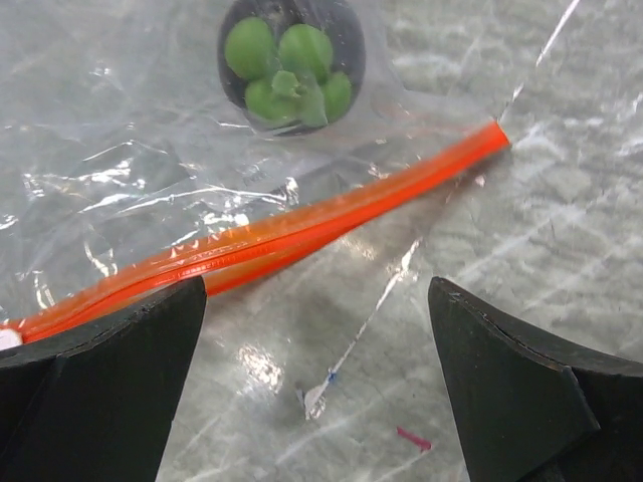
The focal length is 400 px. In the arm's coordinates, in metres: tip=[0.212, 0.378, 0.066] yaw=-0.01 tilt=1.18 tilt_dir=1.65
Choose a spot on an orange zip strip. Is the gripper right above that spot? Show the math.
Orange zip strip: at (286, 233)
Spot straight below the gripper: (344, 306)
Offset right in the image ≈ -0.021 m
Offset up in the image ≈ 0.032 m
Image right, in the arm's axes = (cos(yaw), sin(yaw)) = (cos(-0.01), sin(-0.01)) = (1.000, -0.010)
Image up, in the arm's axes = (-sin(yaw), cos(yaw)) = (0.010, 1.000)
Move = offset right * image right + offset up * image up = -0.021 * (1.000, -0.010) + 0.032 * (0.010, 1.000) = (-0.021, 0.032) m
Goal = tip + move = (0.212, 0.378) + (-0.021, 0.032) = (0.191, 0.410) m
Length of the move = sqrt((-0.021)^2 + 0.032^2) = 0.038 m
Lined up (within 0.02 m)? 0.038 >= 0.02, so no
